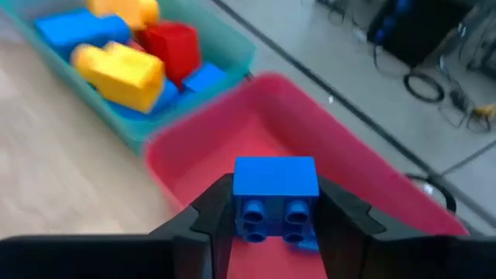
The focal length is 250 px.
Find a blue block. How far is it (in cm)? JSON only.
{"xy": [274, 184], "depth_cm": 8.8}
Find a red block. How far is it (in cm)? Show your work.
Pixel: (169, 41)
Edges: (158, 24), (194, 70)
Apparent size = √((194 - 158)² + (70 - 24)²) = 58 px
Physical size ≈ 4.9 cm
Depth = focal length · physical size / apparent size = 250 · 4.9 / 58 = 21.1 cm
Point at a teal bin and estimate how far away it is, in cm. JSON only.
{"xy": [228, 49], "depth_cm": 22.8}
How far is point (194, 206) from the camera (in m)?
0.075
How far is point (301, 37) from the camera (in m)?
1.842
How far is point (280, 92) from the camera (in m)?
0.209
